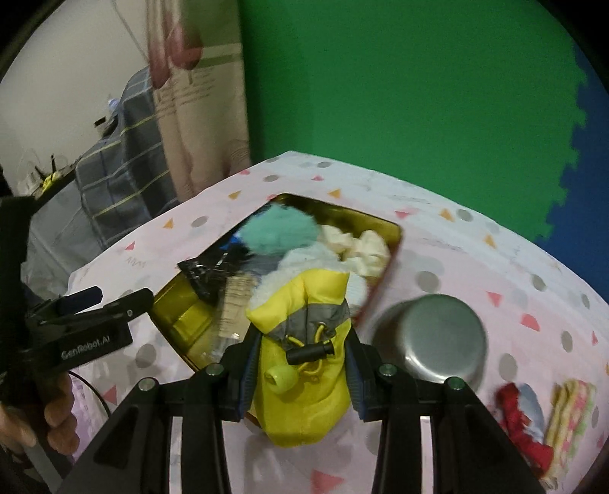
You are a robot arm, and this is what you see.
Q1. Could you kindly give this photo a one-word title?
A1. Gripping

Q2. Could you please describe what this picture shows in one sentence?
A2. A black gripper holds a yellow drawstring pouch above a table with a gold-coloured tray of assorted soft items, a round metal object and some folded cloths.

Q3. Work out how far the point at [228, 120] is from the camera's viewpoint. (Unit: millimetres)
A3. Roughly 509 millimetres

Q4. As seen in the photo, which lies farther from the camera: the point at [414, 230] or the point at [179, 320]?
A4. The point at [414, 230]

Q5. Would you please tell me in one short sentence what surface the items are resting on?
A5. They are on a table with a pale cover patterned with coloured dots and triangles.

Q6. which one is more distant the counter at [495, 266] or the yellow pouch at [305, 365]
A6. The counter

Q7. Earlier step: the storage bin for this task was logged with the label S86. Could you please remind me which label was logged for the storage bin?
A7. Label S86

